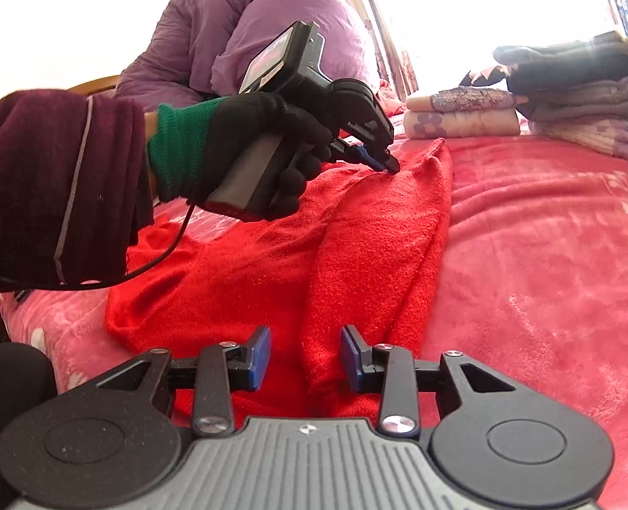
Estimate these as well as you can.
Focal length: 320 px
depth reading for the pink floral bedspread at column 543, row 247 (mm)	181
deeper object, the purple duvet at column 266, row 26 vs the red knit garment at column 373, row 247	purple duvet
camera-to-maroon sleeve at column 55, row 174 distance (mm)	127
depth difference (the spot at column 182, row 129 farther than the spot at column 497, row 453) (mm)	140
